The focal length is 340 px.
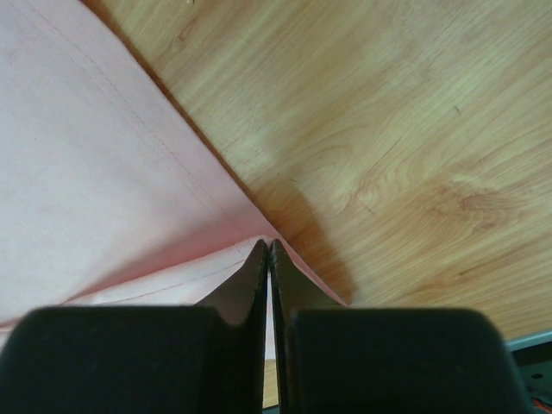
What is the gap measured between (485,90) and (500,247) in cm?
8.6

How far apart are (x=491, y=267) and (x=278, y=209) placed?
119mm

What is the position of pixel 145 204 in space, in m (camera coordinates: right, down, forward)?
(-0.071, 0.000, 0.185)

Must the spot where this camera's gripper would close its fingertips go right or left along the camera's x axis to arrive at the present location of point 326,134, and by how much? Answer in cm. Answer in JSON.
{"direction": "right", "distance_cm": 2.5}

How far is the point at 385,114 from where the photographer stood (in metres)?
0.137

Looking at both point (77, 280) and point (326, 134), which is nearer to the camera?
point (326, 134)

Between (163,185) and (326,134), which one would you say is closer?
(326,134)

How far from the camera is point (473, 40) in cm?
11.6

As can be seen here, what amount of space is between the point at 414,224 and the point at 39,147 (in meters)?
0.197

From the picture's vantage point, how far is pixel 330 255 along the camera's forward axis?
0.190 meters

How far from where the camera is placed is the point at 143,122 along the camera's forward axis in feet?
0.506

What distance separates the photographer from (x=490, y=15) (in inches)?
4.38

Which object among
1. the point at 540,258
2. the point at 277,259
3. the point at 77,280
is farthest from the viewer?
the point at 77,280

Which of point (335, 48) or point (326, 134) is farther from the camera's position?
point (326, 134)

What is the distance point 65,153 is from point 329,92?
138 mm

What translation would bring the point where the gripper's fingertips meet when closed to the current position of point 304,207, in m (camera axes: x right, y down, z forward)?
(0.017, -0.019, 0.023)

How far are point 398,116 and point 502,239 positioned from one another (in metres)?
0.088

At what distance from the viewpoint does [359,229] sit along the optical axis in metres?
0.175

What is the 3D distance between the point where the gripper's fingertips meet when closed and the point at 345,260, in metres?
0.060

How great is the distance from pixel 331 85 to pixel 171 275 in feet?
0.501

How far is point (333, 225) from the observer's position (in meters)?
0.176

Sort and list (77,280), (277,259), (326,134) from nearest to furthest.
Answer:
(277,259) → (326,134) → (77,280)

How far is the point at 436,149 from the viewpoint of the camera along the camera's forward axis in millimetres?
142

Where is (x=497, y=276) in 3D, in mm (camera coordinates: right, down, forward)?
(123, 39, 180)

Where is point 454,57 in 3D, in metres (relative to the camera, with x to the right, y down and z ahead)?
(0.067, -0.054, 0.120)

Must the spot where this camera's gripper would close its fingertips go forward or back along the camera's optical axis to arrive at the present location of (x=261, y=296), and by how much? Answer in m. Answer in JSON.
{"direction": "back", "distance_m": 0.061}

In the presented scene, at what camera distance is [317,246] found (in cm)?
18.7
